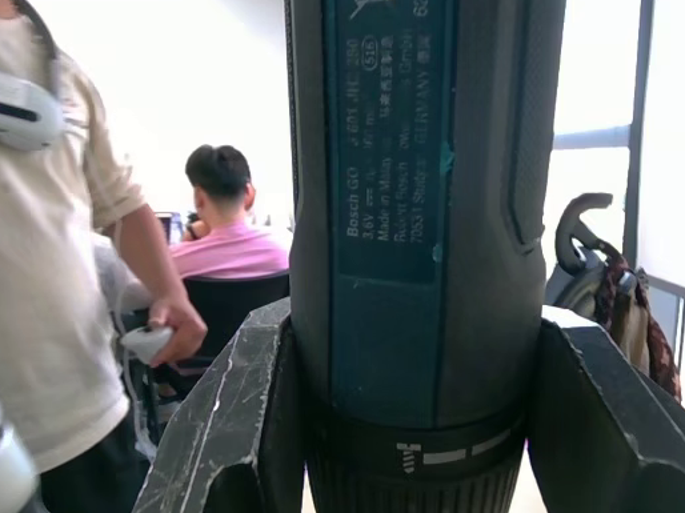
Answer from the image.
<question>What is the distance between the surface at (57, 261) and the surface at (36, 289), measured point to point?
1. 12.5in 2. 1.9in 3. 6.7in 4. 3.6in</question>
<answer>2</answer>
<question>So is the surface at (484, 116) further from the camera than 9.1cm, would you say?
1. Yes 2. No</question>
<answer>2</answer>
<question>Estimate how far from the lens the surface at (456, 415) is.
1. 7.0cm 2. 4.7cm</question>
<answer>1</answer>
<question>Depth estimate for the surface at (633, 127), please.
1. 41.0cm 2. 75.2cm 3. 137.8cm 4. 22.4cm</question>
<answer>3</answer>
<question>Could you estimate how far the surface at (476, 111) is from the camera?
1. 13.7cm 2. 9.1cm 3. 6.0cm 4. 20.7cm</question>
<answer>3</answer>
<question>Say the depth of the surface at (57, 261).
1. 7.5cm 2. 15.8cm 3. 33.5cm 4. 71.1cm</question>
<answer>4</answer>
